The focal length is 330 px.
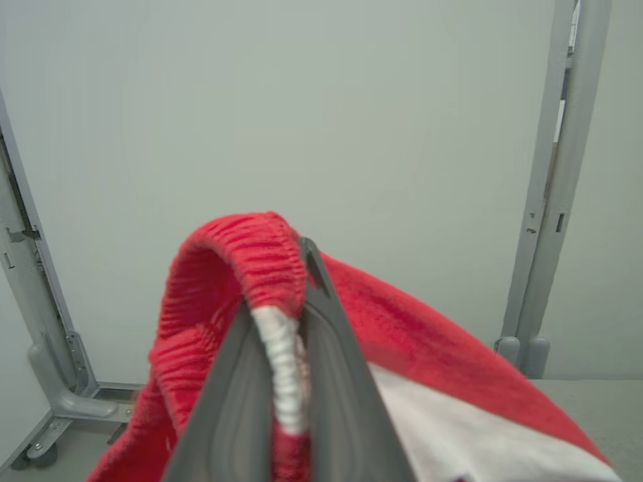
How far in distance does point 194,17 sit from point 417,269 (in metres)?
0.564

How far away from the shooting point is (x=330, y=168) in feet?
1.823

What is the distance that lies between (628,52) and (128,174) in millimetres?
809

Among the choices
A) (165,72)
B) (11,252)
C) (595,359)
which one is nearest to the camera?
(165,72)

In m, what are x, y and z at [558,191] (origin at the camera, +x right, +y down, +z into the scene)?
(0.382, -0.081, 0.564)

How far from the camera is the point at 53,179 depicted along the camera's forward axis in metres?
0.561

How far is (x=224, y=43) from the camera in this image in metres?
0.482

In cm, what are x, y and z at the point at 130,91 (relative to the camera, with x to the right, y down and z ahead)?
(-32.1, -25.5, 50.5)

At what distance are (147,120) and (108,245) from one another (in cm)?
27.1

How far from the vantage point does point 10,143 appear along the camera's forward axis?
533mm

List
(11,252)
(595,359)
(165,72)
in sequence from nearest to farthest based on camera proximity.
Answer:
(165,72)
(11,252)
(595,359)

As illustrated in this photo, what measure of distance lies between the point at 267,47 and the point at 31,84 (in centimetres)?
43.5

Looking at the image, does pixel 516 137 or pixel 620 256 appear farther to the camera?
pixel 620 256

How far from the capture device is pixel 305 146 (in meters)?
0.542

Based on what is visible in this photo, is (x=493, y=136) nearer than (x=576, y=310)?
Yes

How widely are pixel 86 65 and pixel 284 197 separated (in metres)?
0.409

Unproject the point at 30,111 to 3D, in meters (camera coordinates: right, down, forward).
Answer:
(-0.531, -0.239, 0.515)

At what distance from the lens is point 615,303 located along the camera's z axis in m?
0.641

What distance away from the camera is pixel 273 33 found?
47.7 centimetres

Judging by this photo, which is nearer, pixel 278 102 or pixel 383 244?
pixel 278 102

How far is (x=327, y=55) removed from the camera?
1.607ft

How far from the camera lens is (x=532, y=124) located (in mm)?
526

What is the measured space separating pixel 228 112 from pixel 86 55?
0.862ft
